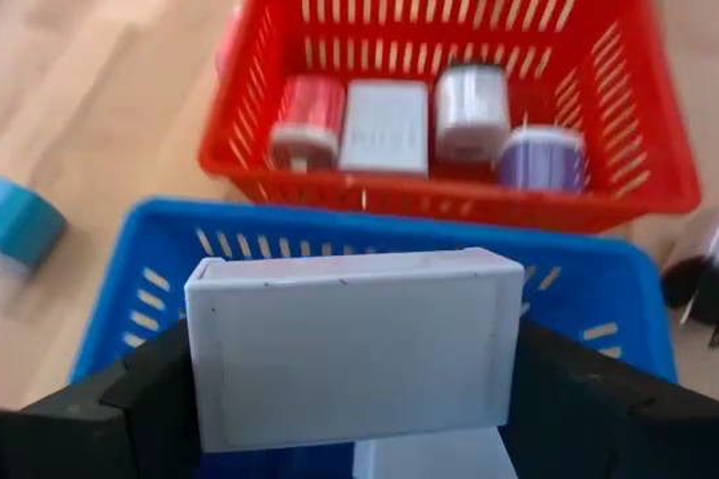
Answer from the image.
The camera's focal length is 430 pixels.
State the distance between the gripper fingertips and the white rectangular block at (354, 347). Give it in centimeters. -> 3.2
